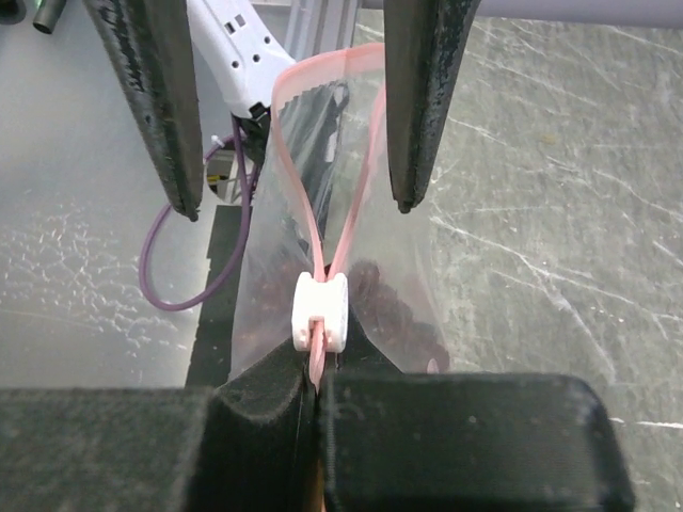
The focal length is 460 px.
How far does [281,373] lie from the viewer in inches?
3.39

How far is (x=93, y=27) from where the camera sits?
644 millimetres

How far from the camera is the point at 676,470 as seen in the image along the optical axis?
42.8cm

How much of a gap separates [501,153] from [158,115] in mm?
524

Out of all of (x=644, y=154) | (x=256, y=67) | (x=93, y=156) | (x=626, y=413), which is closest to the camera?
(x=256, y=67)

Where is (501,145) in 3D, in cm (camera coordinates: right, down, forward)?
(19.3, -13.3, 55.3)

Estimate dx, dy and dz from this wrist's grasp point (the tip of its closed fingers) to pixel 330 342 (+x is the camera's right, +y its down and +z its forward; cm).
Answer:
(0.0, 0.1, -4.7)

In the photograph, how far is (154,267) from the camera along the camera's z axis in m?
0.518

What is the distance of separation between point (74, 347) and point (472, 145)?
19.75 inches

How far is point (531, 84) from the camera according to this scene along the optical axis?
0.580 m

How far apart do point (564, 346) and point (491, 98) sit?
0.312 m

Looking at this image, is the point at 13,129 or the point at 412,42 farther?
the point at 13,129

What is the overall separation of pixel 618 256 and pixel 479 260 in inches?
6.02

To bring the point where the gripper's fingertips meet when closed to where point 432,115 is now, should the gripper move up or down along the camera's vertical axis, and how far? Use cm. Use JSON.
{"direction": "up", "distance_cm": 4.5}

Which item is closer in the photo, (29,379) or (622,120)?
(29,379)

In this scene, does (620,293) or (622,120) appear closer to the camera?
(620,293)

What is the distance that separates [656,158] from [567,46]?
188 millimetres

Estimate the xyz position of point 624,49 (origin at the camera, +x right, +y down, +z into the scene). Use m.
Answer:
(0.371, -0.271, 0.591)

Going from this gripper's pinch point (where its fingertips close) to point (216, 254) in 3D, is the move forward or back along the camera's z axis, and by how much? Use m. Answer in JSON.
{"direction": "forward", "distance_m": 0.368}

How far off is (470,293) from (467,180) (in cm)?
13.7

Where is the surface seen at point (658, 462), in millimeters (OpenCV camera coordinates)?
(303, 197, 431)

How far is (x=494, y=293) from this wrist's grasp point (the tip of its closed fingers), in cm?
38.2

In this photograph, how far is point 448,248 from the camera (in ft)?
1.683

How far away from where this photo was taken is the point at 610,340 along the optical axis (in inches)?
18.53

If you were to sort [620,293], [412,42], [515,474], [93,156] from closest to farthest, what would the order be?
[515,474], [412,42], [620,293], [93,156]

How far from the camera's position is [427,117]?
0.296 feet

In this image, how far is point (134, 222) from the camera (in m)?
0.540
